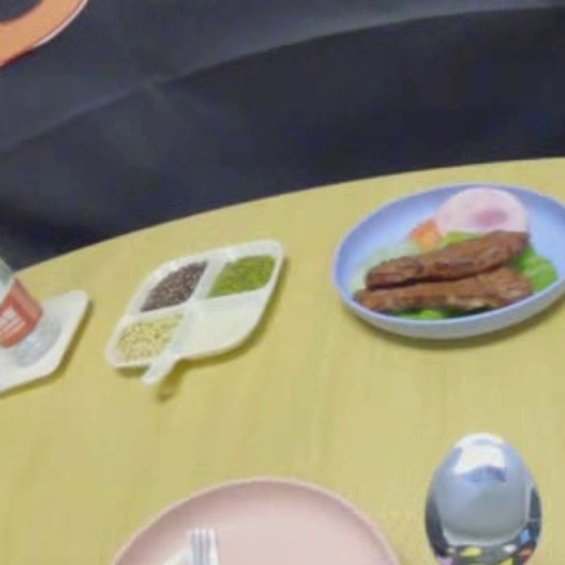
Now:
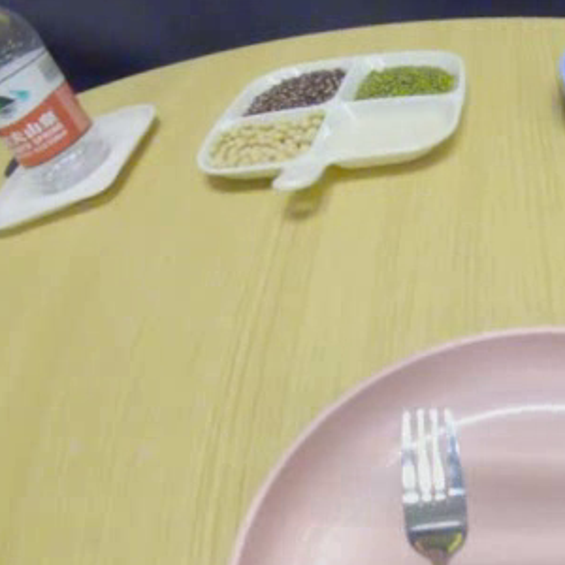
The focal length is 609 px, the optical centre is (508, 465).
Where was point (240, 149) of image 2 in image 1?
[132, 343]
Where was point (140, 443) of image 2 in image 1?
[71, 549]
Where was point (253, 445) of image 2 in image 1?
[124, 551]
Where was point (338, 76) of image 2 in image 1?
[201, 270]
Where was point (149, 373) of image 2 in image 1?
[77, 507]
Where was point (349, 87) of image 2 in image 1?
[206, 282]
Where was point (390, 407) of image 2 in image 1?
[176, 531]
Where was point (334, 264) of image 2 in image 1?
[176, 435]
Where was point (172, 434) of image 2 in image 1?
[86, 544]
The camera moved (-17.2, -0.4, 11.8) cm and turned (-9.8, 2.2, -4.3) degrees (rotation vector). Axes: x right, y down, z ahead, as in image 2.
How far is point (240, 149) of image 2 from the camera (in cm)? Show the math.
In image 1: (132, 343)
Lens distortion: too large to triangulate
Depth ≈ 27.8 cm
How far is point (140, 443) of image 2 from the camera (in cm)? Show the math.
In image 1: (71, 549)
Lens distortion: too large to triangulate
Depth ≈ 21.5 cm
